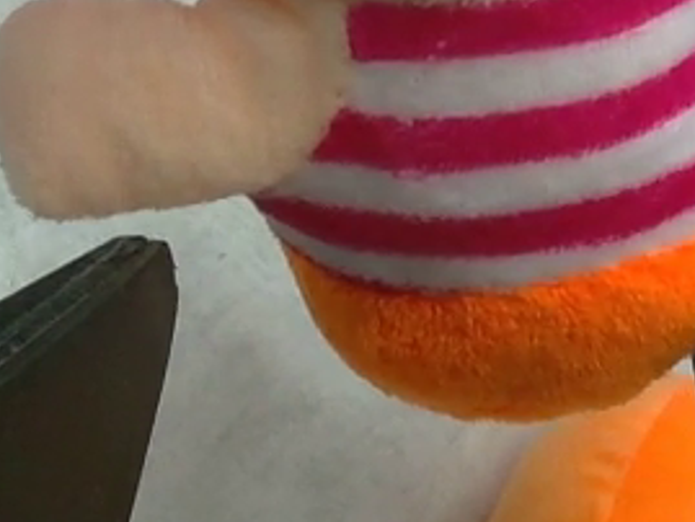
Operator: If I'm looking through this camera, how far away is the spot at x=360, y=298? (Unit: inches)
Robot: 4.6 inches.
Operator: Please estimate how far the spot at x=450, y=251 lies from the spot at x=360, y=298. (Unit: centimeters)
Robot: It comes to 1.5 centimeters.
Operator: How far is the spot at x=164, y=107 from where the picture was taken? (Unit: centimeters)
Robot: 9.3 centimeters, roughly.
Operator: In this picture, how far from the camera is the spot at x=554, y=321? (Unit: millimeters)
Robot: Close to 110 millimeters.
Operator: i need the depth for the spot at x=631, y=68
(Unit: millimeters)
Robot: 91 millimeters from the camera.
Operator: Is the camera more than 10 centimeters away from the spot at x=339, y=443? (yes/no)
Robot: yes
